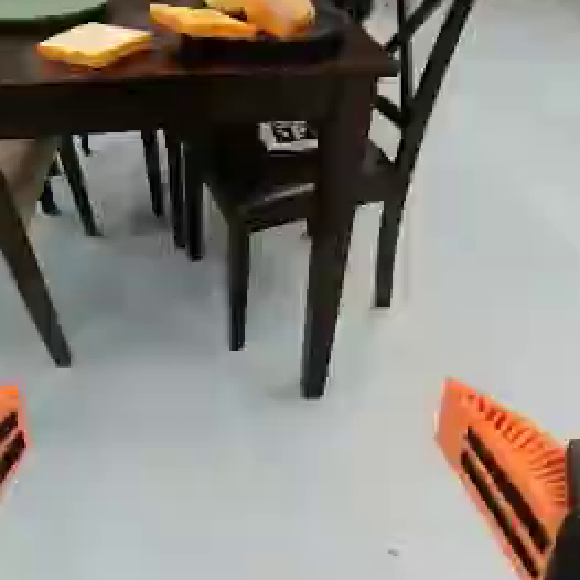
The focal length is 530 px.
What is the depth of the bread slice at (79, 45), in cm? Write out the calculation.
Real size ≈ 14.5 cm
Endpoints: (38, 45), (148, 45)
Size in pixels = 148 - 38 = 110 px
Distance from the camera = focal length * real size / size in pixels = 530 * 14.5 / 110 = 69.9 cm
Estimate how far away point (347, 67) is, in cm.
68.2
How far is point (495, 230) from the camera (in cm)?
166.1
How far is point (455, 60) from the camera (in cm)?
280.7
